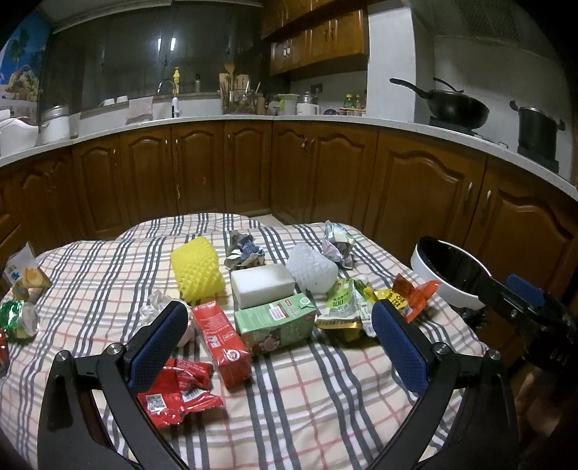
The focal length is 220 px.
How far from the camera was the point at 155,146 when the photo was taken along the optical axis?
1144mm

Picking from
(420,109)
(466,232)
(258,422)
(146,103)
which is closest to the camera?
(258,422)

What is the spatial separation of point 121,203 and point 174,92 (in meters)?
0.99

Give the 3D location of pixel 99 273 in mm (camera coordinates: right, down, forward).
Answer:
(-326, 64, 307)

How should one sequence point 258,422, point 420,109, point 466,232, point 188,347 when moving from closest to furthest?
point 258,422 → point 188,347 → point 466,232 → point 420,109

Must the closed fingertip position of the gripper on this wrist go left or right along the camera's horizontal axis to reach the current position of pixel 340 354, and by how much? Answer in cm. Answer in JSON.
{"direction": "right", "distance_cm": 6.9}

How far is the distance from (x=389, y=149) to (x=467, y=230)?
421 mm

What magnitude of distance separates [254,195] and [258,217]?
175 millimetres

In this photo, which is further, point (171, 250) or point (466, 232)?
point (466, 232)

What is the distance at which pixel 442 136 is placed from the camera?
1.672 ft

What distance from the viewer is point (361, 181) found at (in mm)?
903

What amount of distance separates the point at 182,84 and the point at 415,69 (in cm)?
176.7

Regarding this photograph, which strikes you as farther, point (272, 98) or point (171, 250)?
point (272, 98)

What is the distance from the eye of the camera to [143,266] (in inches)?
13.45

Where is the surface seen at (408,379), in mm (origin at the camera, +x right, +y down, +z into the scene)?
(49, 54, 61)

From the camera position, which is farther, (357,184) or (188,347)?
(357,184)

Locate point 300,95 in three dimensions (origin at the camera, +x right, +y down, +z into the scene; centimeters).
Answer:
(16.8, -109.2, 146.8)

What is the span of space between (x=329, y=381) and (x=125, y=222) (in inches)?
59.49

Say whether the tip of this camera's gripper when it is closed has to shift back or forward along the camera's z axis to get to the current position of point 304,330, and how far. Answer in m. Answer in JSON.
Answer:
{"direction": "forward", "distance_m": 0.102}

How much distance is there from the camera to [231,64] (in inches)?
54.93

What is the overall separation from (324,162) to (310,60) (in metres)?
0.97

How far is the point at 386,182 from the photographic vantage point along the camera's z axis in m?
0.79

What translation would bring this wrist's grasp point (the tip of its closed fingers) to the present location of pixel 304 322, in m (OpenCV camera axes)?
(0.028, 0.056, 0.096)

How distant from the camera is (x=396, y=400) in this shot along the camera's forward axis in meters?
0.16

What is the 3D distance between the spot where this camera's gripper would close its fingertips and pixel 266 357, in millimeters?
129

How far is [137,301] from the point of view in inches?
10.61

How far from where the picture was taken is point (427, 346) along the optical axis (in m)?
0.06
